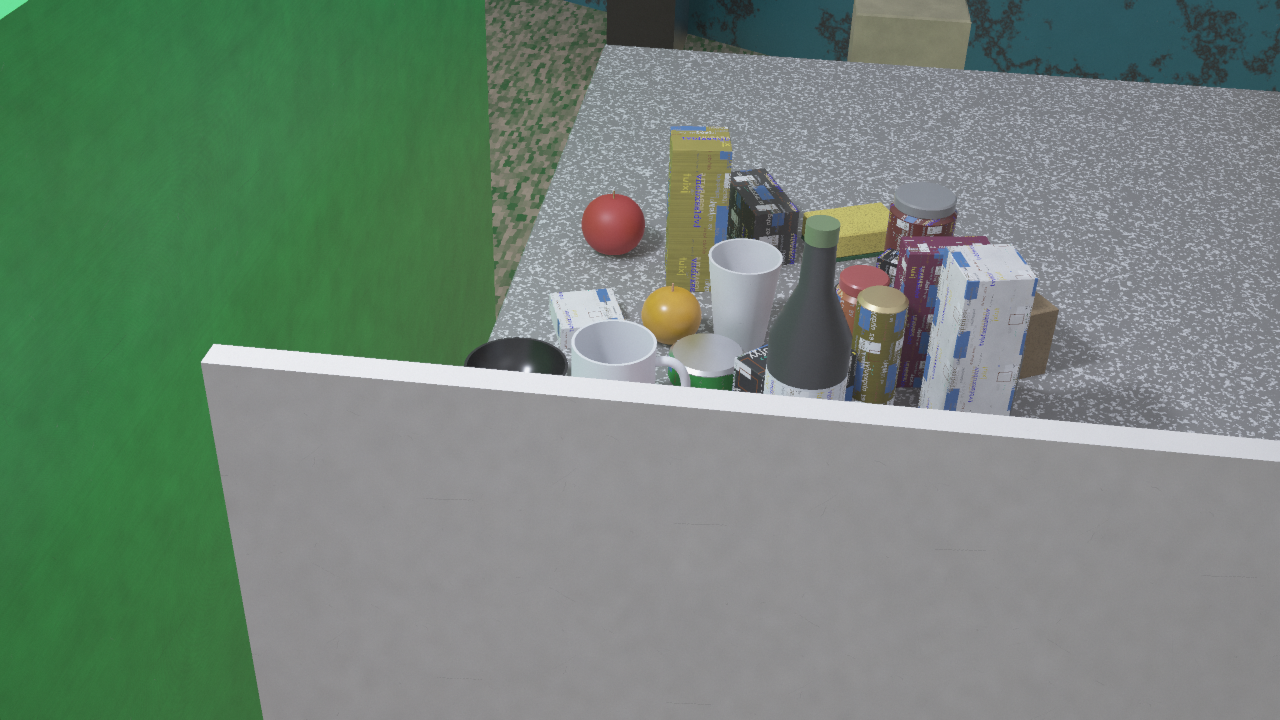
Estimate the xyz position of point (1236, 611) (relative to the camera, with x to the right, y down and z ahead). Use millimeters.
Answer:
(349, 147, 816)

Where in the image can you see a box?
[762,212]

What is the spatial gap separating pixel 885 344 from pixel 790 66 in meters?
1.004

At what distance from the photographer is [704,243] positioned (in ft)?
5.462

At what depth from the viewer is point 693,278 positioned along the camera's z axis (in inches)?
66.58

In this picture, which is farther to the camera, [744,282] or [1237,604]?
[744,282]

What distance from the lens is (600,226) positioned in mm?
1727

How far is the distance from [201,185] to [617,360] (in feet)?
1.500

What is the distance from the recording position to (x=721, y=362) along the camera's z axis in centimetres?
151.0

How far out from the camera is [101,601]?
1.149m

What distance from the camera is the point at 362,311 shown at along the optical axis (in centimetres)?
182.3

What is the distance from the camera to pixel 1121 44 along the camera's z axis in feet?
12.665

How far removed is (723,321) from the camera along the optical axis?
5.163ft

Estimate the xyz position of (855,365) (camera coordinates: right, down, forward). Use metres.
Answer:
(0.226, 0.006, 1.464)

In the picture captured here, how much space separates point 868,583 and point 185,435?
72.0 centimetres

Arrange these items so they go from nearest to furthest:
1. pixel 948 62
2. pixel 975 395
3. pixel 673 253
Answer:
pixel 975 395 < pixel 673 253 < pixel 948 62

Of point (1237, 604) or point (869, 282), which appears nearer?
point (1237, 604)

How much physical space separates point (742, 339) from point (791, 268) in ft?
0.699
